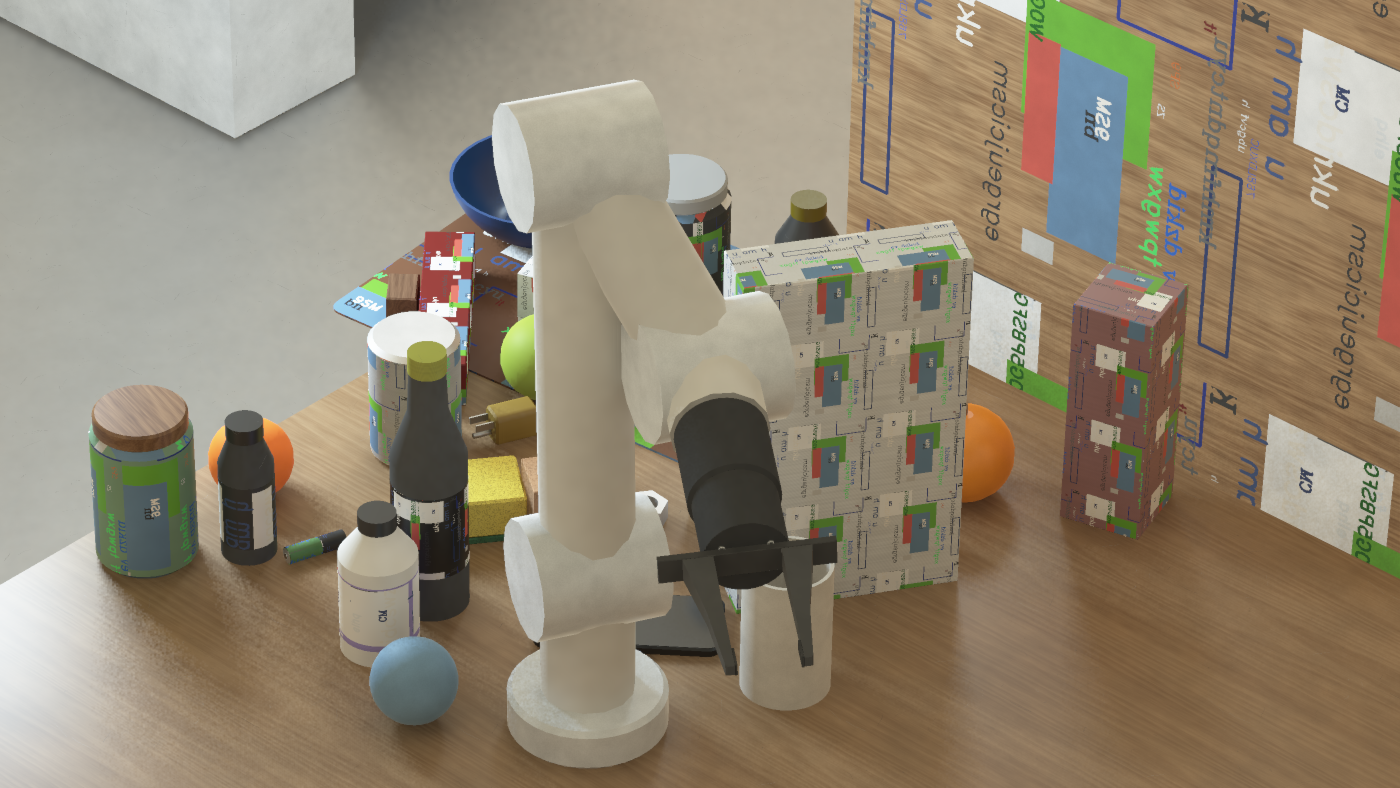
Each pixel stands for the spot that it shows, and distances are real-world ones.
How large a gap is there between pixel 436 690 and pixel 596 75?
7.054ft

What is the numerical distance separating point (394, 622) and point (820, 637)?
325mm

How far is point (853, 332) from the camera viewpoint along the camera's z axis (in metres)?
4.052

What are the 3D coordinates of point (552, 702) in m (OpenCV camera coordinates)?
(-0.110, 0.230, 4.021)

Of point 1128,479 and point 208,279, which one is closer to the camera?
point 1128,479

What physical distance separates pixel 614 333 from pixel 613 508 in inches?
5.78

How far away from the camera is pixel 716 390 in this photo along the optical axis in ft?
12.354

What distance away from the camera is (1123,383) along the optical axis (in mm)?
4189

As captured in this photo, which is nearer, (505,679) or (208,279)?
(505,679)

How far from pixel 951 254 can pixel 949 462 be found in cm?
18.6

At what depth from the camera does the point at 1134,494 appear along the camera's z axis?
13.910 feet

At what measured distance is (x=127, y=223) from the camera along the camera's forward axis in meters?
5.818

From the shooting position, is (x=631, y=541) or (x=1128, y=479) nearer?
(x=631, y=541)

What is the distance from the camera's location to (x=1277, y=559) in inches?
167.08

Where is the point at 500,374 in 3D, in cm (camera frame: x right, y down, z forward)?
(-16.4, -1.6, 443.8)

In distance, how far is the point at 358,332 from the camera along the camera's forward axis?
18.538ft

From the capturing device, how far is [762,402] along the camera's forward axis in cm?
378.4
